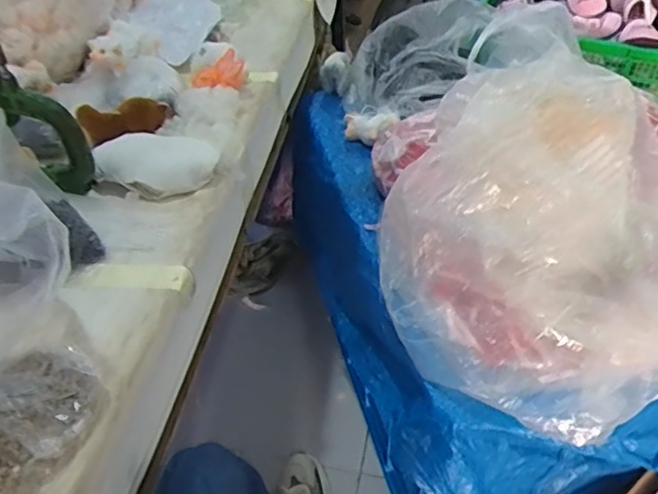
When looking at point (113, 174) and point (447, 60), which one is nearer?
point (113, 174)

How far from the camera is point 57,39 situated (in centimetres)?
105.7

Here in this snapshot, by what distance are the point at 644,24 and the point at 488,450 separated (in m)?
1.393

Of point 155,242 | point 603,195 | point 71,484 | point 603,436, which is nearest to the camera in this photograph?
point 71,484

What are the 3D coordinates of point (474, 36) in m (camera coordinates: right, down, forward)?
(0.326, -0.473, 1.286)

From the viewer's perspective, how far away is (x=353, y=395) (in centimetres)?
137.3

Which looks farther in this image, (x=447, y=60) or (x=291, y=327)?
(x=291, y=327)

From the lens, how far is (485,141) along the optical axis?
849 millimetres

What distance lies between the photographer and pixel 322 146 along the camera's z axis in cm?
128.5

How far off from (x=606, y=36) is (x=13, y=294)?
1.708 m

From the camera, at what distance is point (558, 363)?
30.37 inches

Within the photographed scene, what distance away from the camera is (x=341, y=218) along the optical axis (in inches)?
45.99

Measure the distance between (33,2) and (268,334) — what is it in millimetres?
922

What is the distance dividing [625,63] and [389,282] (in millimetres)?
1191

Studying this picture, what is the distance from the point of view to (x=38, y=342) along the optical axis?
64.6 centimetres

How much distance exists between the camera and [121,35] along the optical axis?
1.145 metres

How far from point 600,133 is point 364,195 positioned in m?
0.429

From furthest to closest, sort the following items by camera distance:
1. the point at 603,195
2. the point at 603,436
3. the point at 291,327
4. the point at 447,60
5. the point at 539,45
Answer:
1. the point at 291,327
2. the point at 447,60
3. the point at 539,45
4. the point at 603,195
5. the point at 603,436

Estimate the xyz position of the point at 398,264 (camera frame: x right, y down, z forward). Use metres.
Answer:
(0.109, 0.028, 0.901)

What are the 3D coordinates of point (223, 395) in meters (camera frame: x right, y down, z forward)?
(-0.267, 0.376, 1.446)

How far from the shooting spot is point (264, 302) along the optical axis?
160.2cm

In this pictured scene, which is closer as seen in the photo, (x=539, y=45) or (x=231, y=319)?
(x=539, y=45)

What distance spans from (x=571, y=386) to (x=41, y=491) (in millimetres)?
619
